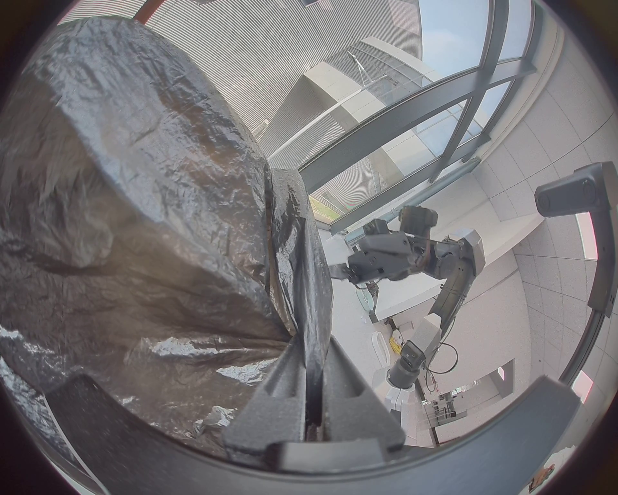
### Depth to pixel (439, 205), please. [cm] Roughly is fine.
Approximately 256 cm

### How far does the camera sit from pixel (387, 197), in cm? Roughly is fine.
Approximately 216 cm

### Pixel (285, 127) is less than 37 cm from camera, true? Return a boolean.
False

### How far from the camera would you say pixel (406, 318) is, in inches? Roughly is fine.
Approximately 122 in

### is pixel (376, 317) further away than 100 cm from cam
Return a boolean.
True

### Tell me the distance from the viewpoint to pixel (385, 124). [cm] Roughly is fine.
Approximately 78 cm

